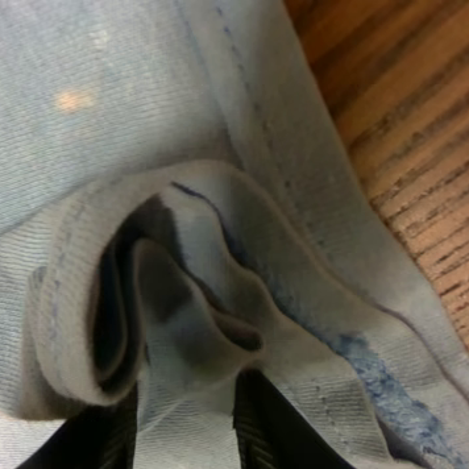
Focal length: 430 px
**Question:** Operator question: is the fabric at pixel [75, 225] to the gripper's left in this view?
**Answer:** yep

